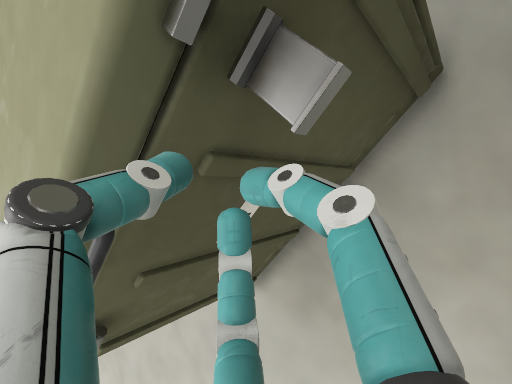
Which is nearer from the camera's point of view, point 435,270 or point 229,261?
point 229,261

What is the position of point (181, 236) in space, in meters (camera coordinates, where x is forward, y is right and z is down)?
(0.307, -0.084, 0.050)

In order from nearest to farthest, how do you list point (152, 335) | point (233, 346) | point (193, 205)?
point (233, 346)
point (193, 205)
point (152, 335)

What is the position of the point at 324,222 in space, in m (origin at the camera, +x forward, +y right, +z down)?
(0.081, 0.020, 0.009)

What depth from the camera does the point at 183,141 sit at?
206 mm

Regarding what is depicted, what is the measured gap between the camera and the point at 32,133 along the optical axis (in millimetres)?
199

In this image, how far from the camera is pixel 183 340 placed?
0.897m

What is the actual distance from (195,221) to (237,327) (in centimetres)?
19.6

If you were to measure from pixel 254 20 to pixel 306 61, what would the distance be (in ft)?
0.164

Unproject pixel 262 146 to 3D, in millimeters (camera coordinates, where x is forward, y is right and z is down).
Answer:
(276, 7, -46)

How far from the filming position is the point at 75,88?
0.475 ft

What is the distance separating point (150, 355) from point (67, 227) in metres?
1.196

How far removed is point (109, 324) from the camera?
359 millimetres

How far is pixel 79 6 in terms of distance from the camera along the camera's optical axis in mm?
137

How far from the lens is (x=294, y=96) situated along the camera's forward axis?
0.508ft

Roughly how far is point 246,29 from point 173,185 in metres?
0.120

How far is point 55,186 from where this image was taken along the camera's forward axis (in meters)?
0.071

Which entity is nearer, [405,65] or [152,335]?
[405,65]

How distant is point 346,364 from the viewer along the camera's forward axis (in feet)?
1.815

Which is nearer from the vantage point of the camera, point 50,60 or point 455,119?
point 50,60

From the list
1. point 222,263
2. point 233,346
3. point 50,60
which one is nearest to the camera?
point 233,346

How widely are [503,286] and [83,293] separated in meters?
0.540

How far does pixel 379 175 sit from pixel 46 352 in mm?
530
